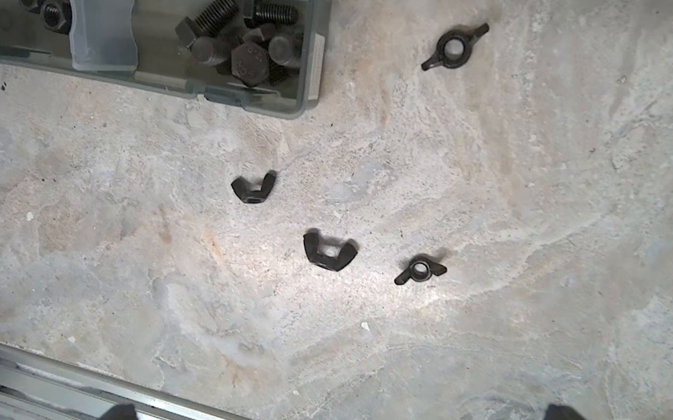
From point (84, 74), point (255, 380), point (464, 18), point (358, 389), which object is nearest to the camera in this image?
point (464, 18)

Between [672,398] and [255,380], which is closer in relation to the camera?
[672,398]

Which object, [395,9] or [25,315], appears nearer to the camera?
[395,9]

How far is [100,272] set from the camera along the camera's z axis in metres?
0.366

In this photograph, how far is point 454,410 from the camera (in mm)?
307

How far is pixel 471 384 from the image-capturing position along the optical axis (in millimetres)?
299

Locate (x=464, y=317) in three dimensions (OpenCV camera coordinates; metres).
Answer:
(0.089, 0.069, 0.288)

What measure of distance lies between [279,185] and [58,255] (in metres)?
0.227

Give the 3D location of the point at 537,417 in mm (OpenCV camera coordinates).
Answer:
(141, 134, 291)

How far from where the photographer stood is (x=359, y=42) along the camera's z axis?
10.41 inches

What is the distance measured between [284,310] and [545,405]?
0.641 ft

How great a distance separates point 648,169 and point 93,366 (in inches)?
18.38

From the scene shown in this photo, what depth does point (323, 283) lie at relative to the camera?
1.022 ft

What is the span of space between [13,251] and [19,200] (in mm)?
48

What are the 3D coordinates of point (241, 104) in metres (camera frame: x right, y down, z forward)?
(-0.058, -0.061, 0.250)

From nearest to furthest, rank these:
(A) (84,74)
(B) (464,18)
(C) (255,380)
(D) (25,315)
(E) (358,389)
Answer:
1. (B) (464,18)
2. (A) (84,74)
3. (E) (358,389)
4. (C) (255,380)
5. (D) (25,315)

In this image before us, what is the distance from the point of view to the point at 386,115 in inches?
10.66

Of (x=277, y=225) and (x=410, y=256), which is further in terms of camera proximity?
(x=277, y=225)

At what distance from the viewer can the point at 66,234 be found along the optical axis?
368 mm

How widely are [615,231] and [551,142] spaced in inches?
2.53

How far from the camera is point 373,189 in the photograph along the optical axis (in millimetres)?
285

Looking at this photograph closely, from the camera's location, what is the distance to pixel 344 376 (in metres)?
0.325

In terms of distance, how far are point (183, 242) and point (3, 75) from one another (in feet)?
0.681
